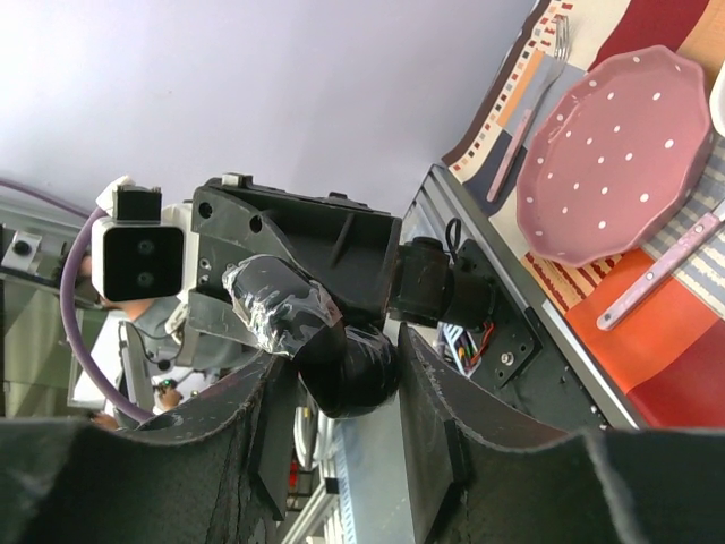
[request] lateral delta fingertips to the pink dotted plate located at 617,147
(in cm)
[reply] Right 23.0 cm.
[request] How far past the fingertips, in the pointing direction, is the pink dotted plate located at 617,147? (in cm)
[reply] 25.5 cm.
